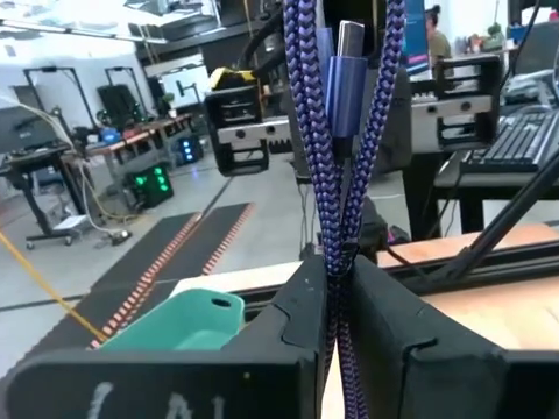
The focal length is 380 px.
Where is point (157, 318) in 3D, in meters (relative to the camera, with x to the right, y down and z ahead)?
(-0.182, 0.164, 0.573)

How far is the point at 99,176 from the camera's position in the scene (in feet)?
14.844

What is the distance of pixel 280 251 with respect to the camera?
9.008ft

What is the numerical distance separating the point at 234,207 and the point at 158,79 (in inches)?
111.22

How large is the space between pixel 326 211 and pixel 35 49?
6.160 meters

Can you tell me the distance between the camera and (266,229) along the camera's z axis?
10.448 feet

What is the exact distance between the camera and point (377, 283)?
0.084m

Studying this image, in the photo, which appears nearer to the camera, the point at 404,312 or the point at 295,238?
the point at 404,312

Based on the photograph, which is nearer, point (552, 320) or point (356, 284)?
point (356, 284)

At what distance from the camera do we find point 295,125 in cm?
22.7

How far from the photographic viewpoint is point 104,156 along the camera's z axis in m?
4.349

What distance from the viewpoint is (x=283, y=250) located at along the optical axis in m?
2.751

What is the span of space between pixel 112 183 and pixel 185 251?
2.001m

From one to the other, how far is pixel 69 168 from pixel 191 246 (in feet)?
6.148

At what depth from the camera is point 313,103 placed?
0.087 m

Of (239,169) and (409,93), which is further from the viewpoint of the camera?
(239,169)

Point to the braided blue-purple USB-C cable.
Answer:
[332,140]

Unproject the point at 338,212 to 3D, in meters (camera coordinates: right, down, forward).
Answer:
(0.015, 0.001, 0.094)
